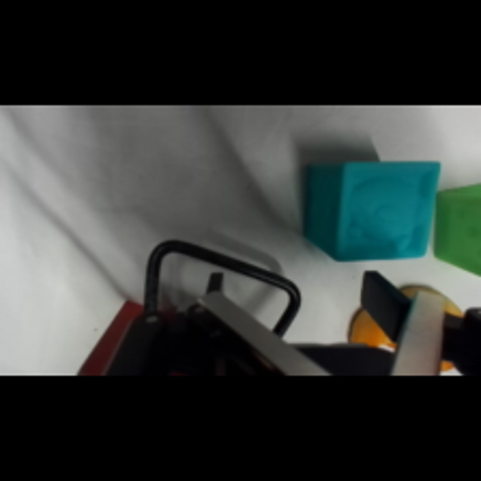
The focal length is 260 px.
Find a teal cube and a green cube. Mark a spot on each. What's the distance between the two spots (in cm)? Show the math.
Teal cube: at (370, 207), depth ≈ 14.6 cm
Green cube: at (460, 220), depth ≈ 18.6 cm
Difference in the image plane ≈ 8.4 cm
Depth difference = 18.6 − 14.6 = 4.0 cm
Distance = √(difference in the image plane² + depth difference²) = √(8.4² + 4.0²) = 9.3 cm
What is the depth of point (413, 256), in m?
0.156
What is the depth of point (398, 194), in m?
0.145
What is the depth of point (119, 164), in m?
0.172
